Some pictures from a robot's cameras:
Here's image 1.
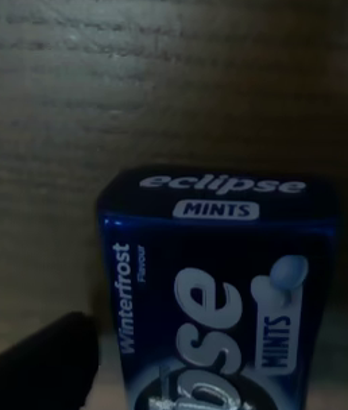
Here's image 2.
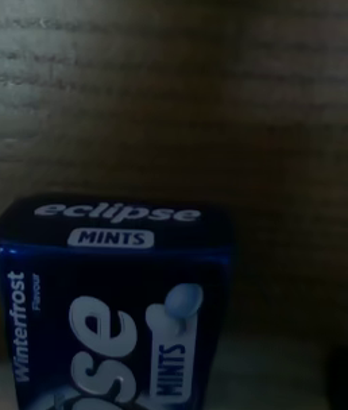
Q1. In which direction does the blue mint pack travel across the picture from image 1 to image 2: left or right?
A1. left

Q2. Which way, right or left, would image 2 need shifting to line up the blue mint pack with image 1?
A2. right

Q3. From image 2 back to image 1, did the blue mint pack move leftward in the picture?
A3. no

